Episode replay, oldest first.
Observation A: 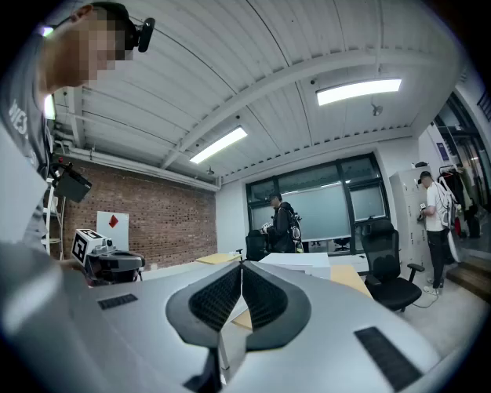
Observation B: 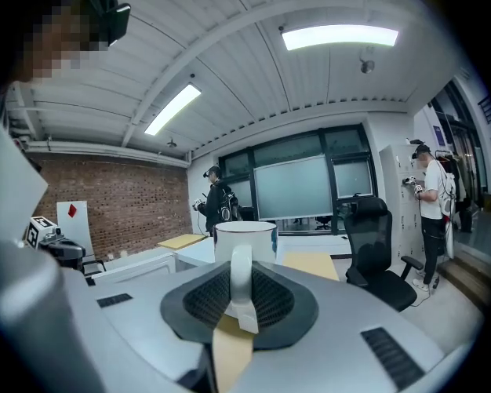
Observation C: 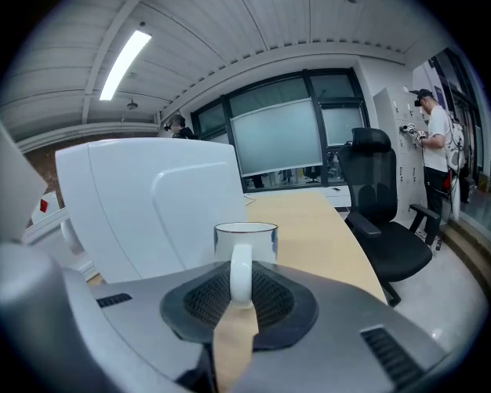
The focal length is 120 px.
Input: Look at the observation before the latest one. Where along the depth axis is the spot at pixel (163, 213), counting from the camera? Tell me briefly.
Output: Estimated at 2.82 m.
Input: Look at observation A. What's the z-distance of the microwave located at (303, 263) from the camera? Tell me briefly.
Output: Maybe 0.63 m.
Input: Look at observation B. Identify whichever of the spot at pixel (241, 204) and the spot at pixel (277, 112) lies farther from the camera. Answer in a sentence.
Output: The spot at pixel (241, 204) is the farther one.
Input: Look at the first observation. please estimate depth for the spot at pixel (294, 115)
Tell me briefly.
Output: 1.78 m, roughly.
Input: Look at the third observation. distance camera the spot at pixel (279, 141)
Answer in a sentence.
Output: The depth is 2.25 m.
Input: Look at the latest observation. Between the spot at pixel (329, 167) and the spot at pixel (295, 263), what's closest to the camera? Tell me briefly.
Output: The spot at pixel (295, 263), by the look of it.
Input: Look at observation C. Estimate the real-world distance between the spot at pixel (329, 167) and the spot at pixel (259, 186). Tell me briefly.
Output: approx 1.52 m
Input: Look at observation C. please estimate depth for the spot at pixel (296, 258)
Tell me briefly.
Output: 0.23 m or so.
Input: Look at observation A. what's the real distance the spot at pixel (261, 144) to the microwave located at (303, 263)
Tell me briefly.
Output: Close to 2.47 m.
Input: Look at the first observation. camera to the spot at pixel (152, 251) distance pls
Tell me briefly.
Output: 2.14 m.
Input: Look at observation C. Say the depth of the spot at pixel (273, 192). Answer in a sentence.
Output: The depth is 2.53 m.
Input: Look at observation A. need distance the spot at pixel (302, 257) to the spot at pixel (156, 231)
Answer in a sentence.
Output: I get 3.03 m.
